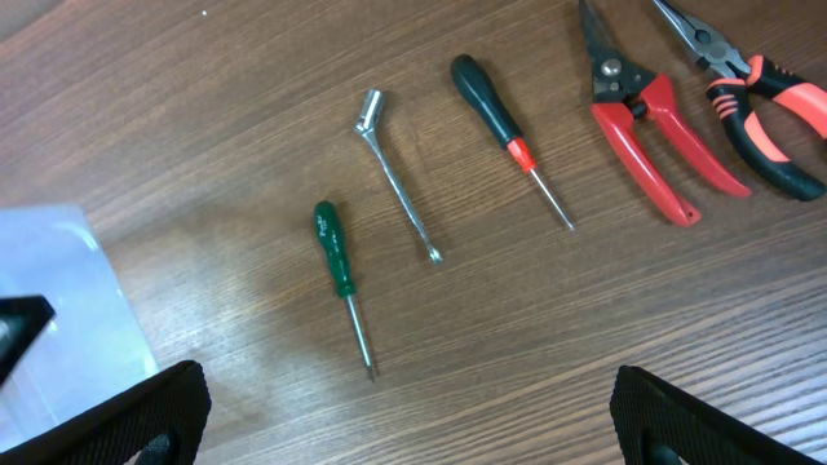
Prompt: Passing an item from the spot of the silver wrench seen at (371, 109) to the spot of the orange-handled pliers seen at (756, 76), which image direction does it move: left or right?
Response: right

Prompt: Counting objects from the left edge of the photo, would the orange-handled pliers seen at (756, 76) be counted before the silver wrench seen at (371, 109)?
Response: no

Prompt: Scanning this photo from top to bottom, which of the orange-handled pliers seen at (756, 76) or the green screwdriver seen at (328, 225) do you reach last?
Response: the green screwdriver

